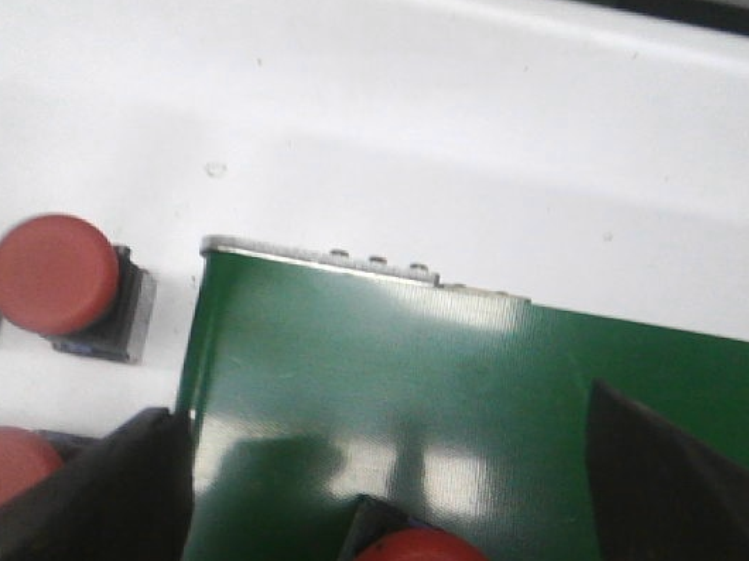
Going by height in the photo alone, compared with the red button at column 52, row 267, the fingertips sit lower.
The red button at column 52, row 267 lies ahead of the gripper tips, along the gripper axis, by 4.4 in.
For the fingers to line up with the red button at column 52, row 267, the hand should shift 4.1 in left.
